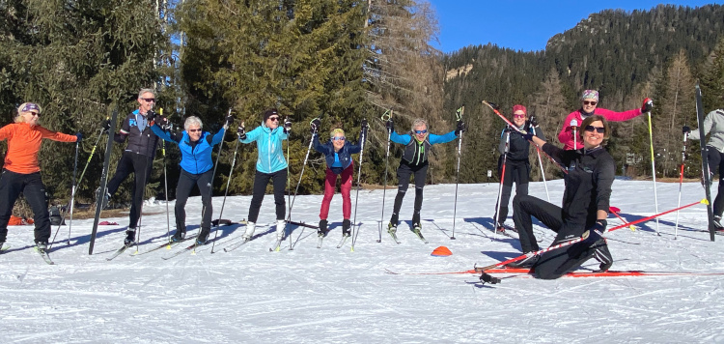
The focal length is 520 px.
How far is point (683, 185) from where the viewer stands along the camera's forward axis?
15320mm

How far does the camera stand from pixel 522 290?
14.8ft

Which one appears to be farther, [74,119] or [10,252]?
[74,119]

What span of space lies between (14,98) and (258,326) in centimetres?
1208

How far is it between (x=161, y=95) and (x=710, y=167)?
1231cm

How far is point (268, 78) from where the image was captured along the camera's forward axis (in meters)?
17.8

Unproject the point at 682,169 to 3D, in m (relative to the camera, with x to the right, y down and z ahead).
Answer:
(4.75, -0.04, 7.71)

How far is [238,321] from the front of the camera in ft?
12.2

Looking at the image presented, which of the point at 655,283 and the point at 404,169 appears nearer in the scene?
the point at 655,283

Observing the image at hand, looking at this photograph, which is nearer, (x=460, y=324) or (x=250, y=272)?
(x=460, y=324)

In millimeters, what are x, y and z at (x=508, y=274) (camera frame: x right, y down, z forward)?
(1416, 995, 5035)

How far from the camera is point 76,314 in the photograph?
382 cm

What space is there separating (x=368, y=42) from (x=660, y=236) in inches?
682

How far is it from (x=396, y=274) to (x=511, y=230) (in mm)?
3513

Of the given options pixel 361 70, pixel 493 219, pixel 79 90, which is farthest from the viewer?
pixel 361 70

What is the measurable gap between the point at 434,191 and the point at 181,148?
1111 cm

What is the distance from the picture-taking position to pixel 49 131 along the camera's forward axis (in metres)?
6.38

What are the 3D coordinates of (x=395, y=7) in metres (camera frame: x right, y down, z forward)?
(1.53, -7.57, 23.91)

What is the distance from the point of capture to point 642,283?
4.76 meters

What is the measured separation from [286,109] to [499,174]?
11546 millimetres

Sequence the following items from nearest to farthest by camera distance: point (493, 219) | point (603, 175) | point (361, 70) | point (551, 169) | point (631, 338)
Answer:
point (631, 338)
point (603, 175)
point (493, 219)
point (361, 70)
point (551, 169)

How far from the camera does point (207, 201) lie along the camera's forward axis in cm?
676

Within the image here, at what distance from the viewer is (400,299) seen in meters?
4.32
